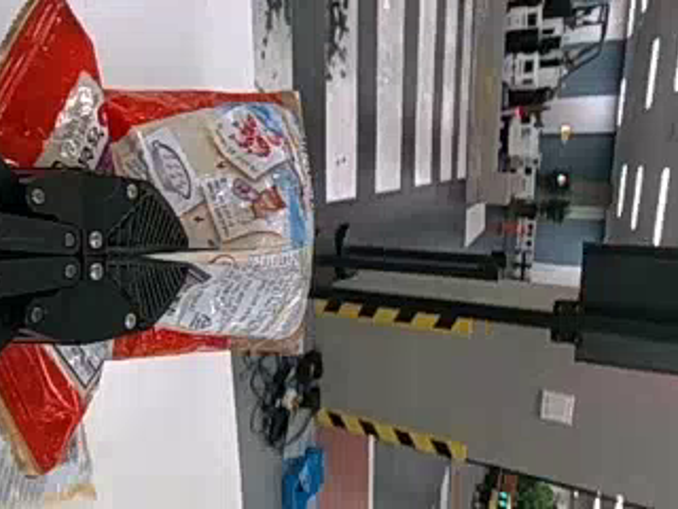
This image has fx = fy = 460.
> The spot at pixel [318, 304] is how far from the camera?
237.6 centimeters
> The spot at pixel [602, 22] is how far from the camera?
1030.0 centimeters
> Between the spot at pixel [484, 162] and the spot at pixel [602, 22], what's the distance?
650.1 centimeters
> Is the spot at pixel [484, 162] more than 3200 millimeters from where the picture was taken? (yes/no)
yes
